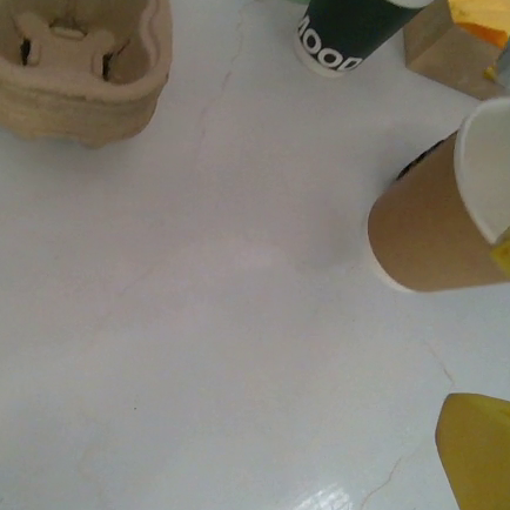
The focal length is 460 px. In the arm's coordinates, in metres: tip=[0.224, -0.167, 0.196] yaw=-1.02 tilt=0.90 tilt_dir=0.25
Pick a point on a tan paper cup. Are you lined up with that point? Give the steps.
Tan paper cup: at (436, 223)
Spot straight below the gripper: (90, 431)
Gap right in the image ~ 0.137 m
Gap up in the image ~ 0.089 m
Image right, in the arm's axes = (cos(yaw), sin(yaw)) = (cos(-1.02), sin(-1.02)) = (0.523, -0.852)
Image up, in the arm's axes = (-sin(yaw), cos(yaw)) = (0.852, 0.523)
Move = gap right * image right + gap up * image up = 0.137 * (0.523, -0.852) + 0.089 * (0.852, 0.523) = (0.147, -0.070) m
Goal = tip + move = (0.224, -0.167) + (0.147, -0.070) = (0.371, -0.237) m
Distance to move = sqrt(0.147**2 + (-0.070)**2) = 0.163 m
Lined up (within 0.02 m)? 0.163 >= 0.02, so no
